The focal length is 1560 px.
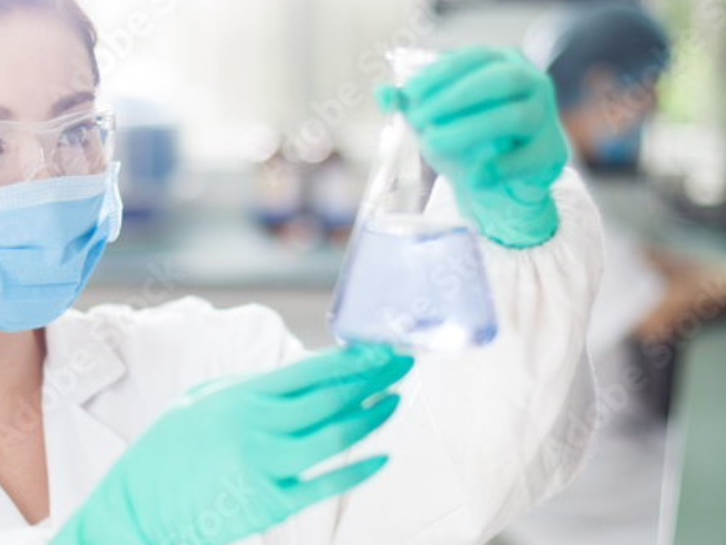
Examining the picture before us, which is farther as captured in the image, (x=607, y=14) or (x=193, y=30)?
(x=193, y=30)

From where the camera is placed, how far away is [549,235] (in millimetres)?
1163

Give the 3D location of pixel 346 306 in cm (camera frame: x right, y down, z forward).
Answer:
(-1, 2, 99)

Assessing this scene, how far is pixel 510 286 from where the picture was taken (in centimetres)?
114

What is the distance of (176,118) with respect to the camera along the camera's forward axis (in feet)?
11.8

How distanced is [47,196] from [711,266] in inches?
93.3

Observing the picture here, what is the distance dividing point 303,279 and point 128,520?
228 centimetres

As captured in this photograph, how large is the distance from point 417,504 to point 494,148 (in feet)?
0.99

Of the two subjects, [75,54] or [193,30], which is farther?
[193,30]

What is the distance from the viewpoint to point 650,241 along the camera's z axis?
10.7 feet

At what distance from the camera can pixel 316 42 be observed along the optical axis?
150 inches

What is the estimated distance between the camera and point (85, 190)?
1.15 metres

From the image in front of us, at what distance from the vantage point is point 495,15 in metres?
3.35

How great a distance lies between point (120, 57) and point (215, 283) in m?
0.70

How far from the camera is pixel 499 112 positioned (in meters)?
1.07

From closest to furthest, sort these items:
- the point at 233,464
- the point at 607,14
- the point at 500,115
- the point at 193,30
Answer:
1. the point at 233,464
2. the point at 500,115
3. the point at 607,14
4. the point at 193,30

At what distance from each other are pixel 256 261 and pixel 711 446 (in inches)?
46.3

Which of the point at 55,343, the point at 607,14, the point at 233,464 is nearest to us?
the point at 233,464

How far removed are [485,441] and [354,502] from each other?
15 centimetres

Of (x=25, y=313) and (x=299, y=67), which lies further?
(x=299, y=67)

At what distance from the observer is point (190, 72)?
3819 millimetres

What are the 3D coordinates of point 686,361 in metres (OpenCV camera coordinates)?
(0.60, 0.17, 2.96)

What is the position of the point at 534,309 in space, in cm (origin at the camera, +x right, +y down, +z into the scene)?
(12, 3, 115)
